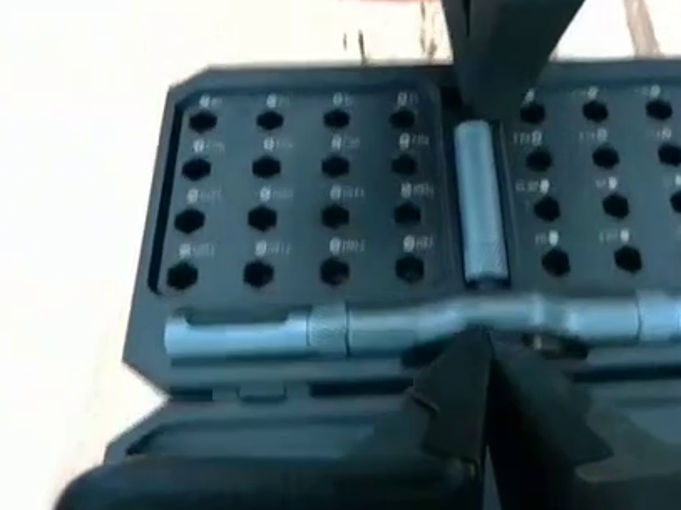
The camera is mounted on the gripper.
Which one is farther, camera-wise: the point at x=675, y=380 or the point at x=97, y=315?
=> The point at x=97, y=315
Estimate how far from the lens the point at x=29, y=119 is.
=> 18.4 cm
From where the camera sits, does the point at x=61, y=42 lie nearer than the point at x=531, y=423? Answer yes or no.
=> No
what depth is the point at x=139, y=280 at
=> 13.6 cm
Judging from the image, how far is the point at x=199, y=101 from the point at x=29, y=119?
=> 6.3 cm
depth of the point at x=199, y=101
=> 15.9 cm
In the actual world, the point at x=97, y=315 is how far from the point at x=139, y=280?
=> 2.7 cm
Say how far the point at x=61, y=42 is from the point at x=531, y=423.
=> 19.9 cm
